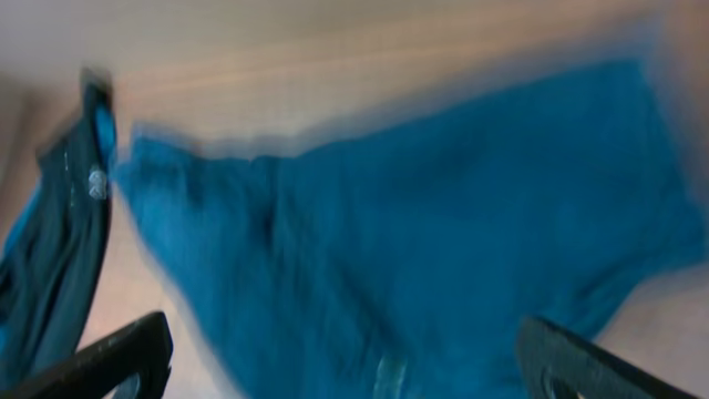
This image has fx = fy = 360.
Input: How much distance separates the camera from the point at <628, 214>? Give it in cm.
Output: 21.7 cm, roughly.
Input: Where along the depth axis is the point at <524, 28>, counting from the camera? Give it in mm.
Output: That's 273 mm.
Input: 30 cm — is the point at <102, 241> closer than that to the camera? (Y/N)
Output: N
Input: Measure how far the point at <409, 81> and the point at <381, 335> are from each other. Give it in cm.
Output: About 21.2 cm apart.
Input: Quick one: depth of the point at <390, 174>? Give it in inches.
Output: It's about 11.9 in away.
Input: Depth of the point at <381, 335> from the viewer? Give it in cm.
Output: The point at <381, 335> sits about 27.6 cm away.
